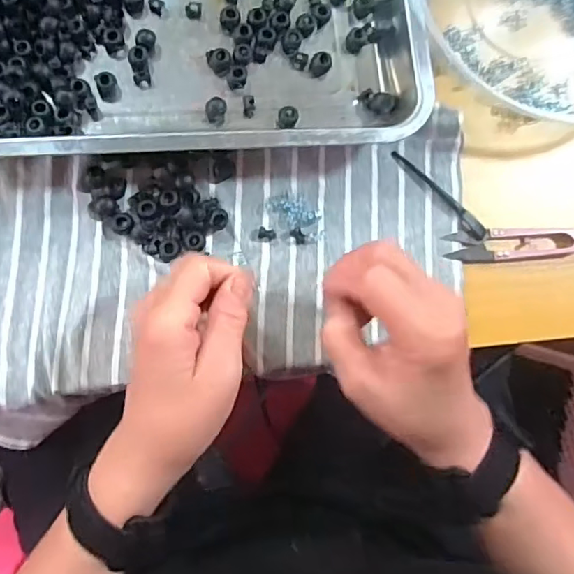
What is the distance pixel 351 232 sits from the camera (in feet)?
1.317

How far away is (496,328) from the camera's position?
1.767 ft

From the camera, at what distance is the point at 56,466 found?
0.437 meters

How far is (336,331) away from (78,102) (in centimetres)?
23.0

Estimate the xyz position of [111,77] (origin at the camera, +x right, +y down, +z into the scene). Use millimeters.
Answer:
(-124, -149, 360)

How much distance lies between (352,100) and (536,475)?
0.875ft

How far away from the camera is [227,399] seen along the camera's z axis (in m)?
0.306

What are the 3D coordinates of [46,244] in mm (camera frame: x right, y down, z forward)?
(-168, -29, 362)

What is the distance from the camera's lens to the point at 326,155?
1.304 feet

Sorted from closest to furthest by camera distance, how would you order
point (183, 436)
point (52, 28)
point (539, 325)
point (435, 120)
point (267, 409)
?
point (183, 436), point (52, 28), point (435, 120), point (539, 325), point (267, 409)

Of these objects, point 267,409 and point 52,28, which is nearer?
point 52,28

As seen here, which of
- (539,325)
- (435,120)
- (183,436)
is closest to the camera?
(183,436)

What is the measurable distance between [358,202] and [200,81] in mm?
146

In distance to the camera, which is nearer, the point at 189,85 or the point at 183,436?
the point at 183,436

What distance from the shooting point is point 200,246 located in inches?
14.65

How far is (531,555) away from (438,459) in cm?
7.3

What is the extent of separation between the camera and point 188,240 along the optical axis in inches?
14.55

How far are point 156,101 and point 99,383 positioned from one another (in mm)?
202

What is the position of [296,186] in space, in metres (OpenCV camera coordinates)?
(0.006, -0.073, 0.393)

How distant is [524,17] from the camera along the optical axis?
42.9cm

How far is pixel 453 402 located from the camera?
314mm

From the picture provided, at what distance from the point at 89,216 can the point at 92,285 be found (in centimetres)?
4.9

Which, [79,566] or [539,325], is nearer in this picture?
[79,566]
